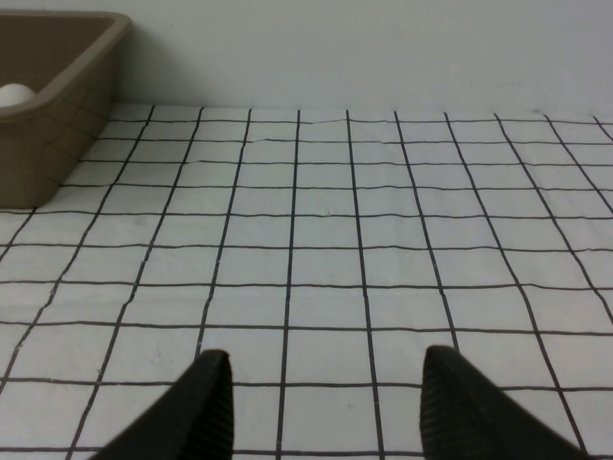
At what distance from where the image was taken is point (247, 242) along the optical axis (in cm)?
40.4

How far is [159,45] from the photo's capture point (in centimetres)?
56.4

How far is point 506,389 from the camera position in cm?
30.0

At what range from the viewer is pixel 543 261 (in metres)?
0.39

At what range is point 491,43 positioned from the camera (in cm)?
54.1

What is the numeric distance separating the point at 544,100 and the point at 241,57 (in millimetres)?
298

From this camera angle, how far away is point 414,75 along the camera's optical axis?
0.56 m

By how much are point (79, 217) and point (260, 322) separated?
180 mm

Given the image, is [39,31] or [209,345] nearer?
[209,345]

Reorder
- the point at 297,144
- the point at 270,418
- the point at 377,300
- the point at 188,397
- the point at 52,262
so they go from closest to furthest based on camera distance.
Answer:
1. the point at 188,397
2. the point at 270,418
3. the point at 377,300
4. the point at 52,262
5. the point at 297,144

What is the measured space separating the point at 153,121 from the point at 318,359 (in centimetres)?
34.5

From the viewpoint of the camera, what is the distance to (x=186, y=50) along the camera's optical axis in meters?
0.56

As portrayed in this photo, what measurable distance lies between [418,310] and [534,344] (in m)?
0.07

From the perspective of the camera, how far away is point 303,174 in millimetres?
481

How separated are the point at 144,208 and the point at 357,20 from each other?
0.861 feet

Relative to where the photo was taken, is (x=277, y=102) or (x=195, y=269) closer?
(x=195, y=269)

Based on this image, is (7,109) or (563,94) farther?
(563,94)

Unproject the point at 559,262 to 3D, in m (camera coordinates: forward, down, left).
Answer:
(0.385, 0.022, -0.168)

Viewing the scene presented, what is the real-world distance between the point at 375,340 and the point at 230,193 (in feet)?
0.62

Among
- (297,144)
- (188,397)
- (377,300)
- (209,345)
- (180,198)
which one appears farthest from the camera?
(297,144)

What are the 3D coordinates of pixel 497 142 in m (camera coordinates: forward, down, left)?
(0.528, -0.080, -0.173)

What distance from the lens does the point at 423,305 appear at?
351mm

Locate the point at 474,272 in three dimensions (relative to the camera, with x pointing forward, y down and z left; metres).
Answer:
(0.376, 0.028, -0.109)
